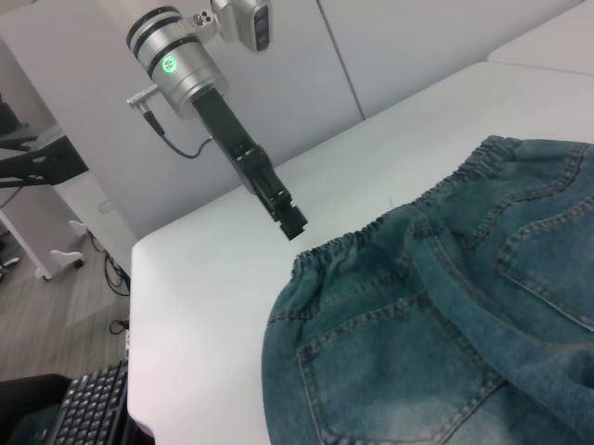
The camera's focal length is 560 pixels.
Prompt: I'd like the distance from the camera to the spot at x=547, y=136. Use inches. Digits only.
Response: 22.2

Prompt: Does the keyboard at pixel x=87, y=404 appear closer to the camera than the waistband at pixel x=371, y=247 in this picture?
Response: Nope.

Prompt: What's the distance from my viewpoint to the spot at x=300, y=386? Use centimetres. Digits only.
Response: 39.2

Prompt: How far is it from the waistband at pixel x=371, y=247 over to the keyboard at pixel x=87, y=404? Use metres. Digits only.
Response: 0.495

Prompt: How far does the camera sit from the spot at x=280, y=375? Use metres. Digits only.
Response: 0.408

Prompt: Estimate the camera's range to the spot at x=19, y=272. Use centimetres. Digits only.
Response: 324.1

